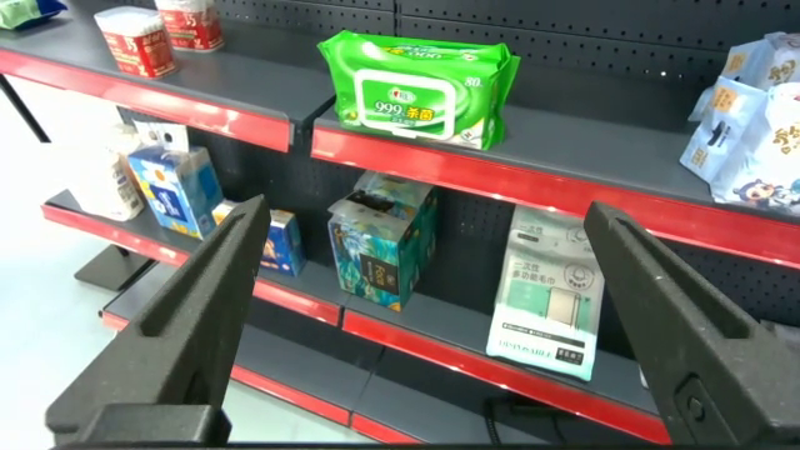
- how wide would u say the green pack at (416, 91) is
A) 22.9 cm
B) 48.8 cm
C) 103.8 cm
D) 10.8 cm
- D
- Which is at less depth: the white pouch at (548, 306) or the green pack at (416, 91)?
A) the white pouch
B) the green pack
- B
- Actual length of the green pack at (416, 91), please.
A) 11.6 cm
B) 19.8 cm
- B
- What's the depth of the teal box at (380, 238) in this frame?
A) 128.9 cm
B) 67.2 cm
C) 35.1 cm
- B
